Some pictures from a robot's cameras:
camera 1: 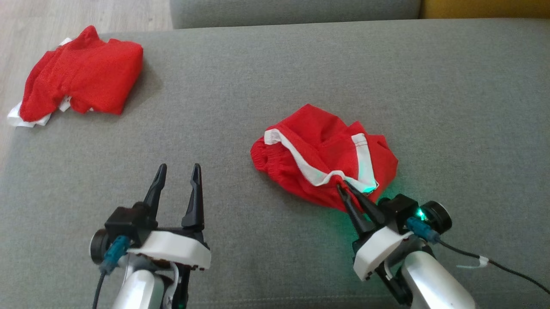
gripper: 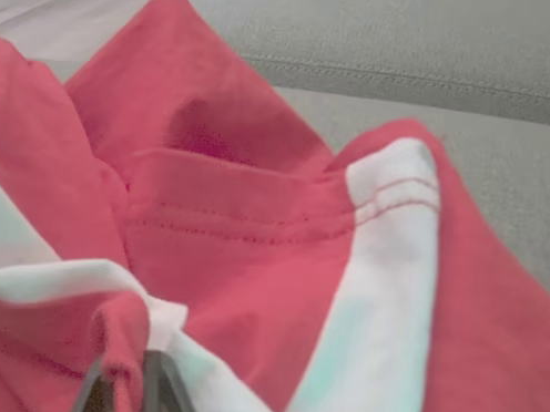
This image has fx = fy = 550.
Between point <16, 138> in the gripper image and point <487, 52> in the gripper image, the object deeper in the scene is point <487, 52> in the gripper image.
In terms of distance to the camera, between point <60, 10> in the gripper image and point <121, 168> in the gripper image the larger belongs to point <60, 10> in the gripper image.
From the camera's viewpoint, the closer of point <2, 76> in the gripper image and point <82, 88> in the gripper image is point <2, 76> in the gripper image.
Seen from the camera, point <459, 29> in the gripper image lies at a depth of six hundred two millimetres.
